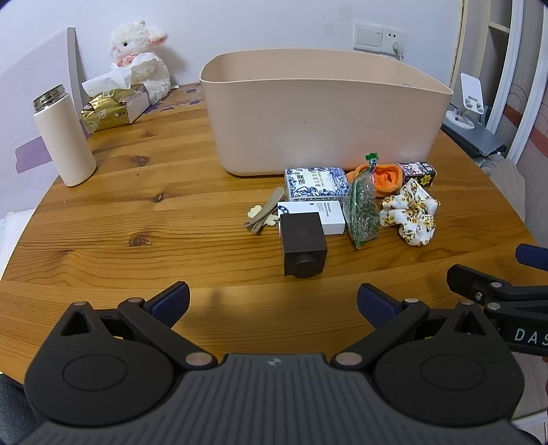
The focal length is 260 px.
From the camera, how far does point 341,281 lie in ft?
0.649

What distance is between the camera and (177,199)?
272 mm

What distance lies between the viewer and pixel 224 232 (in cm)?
23.6

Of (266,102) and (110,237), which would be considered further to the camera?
(110,237)

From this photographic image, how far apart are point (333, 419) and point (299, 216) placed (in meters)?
0.173

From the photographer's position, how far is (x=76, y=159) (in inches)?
11.12

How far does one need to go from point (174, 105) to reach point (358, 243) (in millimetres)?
486

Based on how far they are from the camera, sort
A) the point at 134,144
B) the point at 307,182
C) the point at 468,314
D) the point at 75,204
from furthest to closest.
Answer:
the point at 134,144, the point at 75,204, the point at 307,182, the point at 468,314

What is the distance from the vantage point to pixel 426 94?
0.674ft

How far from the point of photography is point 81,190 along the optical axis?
11.68 inches

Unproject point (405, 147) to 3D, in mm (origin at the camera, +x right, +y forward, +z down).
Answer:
(152, 260, -89)

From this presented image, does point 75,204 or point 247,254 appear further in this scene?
point 75,204

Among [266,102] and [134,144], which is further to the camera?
[134,144]

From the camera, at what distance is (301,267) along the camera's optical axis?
0.617 ft

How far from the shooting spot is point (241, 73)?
0.349 m

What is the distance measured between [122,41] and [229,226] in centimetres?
54.3

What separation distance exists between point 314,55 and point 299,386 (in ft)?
1.396

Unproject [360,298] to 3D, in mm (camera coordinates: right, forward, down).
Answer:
(48, 131, 41)

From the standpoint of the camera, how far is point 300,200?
9.57 inches

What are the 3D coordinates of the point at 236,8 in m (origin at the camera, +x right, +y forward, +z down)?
(-0.094, 0.467, -0.543)

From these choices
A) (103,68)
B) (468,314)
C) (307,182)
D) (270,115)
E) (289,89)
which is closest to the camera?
(468,314)

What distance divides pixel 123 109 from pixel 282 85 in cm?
39.2

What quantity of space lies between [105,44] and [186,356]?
791mm
